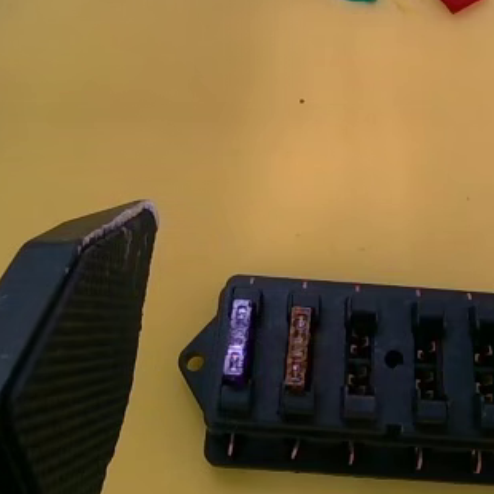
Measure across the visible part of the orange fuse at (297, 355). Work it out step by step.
Physical size ≈ 2.0 cm
Opposite edges: (294, 391), (302, 307)
Size in pixels = √((302 − 294)² + (391 − 307)²) = 84 px
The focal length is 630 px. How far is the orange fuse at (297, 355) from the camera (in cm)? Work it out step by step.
Depth = focal length × physical size / size in pixels = 630 × 2.0 / 84 = 15.0 cm
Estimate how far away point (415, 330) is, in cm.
15.5
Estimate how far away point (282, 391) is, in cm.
14.6
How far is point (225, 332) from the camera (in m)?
0.155
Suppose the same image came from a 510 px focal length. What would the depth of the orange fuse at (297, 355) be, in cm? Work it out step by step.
Depth = focal length × physical size / size in pixels = 510 × 2.0 / 84 = 12.1 cm
